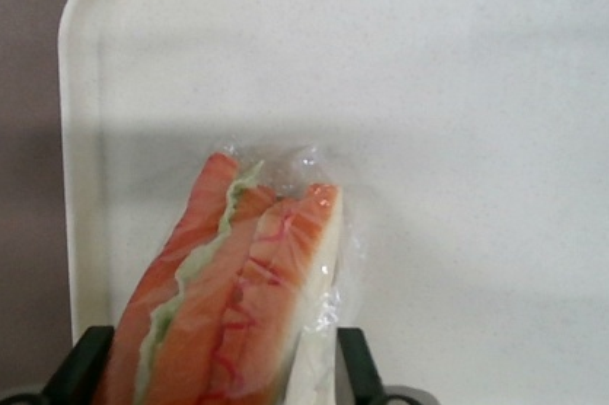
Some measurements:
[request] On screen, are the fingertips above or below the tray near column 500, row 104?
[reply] In the photo, the fingertips are below the tray near column 500, row 104.
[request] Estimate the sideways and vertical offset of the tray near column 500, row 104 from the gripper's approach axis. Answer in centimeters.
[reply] You'd move 9.5 centimeters to the right and 6.8 centimeters up.
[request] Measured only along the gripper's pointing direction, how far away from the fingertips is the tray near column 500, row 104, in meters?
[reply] 0.051 meters or so.
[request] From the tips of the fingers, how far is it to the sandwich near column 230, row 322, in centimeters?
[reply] Estimated at 2.9 centimeters.
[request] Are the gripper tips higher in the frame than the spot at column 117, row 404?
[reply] Yes.
